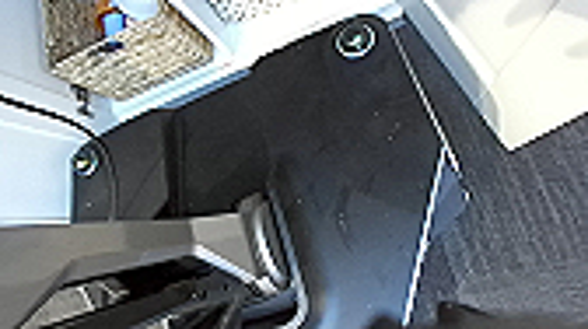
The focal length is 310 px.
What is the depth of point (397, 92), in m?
0.43
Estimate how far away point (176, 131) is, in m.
0.58
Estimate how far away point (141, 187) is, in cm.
53.9
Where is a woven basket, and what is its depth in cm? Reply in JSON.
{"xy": [166, 50], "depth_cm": 68.0}
